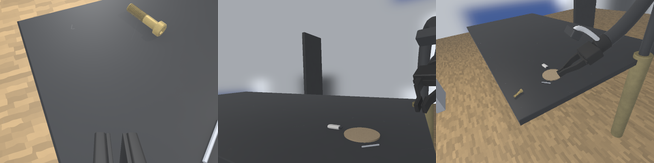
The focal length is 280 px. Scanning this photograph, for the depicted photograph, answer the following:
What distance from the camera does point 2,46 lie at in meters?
1.100

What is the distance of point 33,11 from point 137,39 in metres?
1.011

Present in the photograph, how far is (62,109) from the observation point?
252 millimetres

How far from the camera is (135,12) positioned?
11.93 inches

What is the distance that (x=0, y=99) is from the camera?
0.986 m

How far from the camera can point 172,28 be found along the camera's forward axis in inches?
12.15

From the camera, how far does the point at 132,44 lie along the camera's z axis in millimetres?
294

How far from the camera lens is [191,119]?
25.7cm

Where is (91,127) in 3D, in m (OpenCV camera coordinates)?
(-0.015, 0.040, 0.246)

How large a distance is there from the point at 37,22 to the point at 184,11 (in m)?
0.165

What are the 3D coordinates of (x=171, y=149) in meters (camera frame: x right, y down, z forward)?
(0.052, 0.057, 0.242)

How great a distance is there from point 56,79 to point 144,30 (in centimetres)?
11.0

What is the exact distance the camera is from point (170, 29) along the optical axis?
1.009ft

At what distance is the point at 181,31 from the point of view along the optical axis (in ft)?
1.009

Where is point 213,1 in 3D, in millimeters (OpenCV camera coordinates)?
(120, -92, 333)
